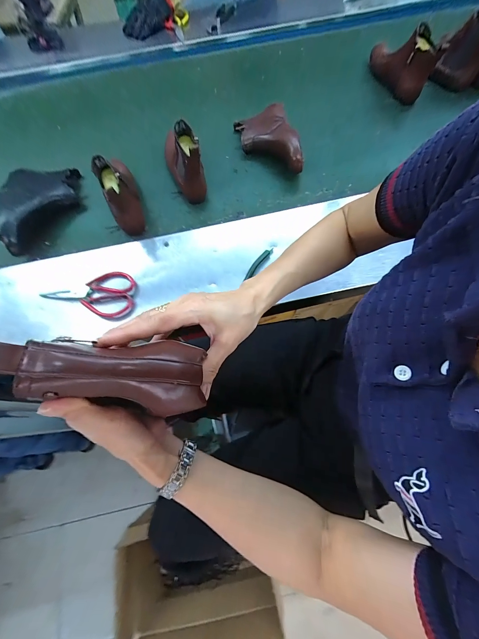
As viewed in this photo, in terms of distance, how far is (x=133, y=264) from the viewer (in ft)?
1.86

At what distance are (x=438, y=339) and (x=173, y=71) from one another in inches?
44.27

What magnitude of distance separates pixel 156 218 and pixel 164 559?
68.4cm

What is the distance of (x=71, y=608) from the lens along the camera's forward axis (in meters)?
0.99

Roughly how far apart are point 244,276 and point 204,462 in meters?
0.38

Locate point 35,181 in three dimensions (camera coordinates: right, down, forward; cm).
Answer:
(-52.0, -35.3, 63.6)

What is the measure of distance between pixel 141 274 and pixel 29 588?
1409mm

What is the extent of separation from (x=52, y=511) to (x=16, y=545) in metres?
0.17

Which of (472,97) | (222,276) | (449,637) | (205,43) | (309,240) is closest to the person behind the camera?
(449,637)

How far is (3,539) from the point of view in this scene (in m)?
1.06

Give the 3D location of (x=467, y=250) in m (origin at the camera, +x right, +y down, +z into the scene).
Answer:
(0.162, -0.049, 0.178)

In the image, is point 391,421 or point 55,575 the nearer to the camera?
point 391,421

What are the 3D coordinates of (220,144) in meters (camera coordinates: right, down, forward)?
(-0.055, -0.518, 0.739)

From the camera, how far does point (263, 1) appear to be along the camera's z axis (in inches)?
35.57

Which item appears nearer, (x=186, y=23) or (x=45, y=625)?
(x=186, y=23)

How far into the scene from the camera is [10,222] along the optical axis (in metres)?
0.57

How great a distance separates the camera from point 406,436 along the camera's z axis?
200 millimetres

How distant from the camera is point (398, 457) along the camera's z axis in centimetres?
20.0

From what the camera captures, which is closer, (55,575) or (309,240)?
(309,240)

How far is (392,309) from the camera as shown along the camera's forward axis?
0.717ft

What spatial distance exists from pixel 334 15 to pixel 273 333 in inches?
44.25

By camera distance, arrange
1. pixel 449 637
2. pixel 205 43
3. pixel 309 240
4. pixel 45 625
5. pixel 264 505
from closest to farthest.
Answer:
1. pixel 449 637
2. pixel 264 505
3. pixel 309 240
4. pixel 205 43
5. pixel 45 625

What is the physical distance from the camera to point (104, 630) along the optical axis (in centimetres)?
96.6
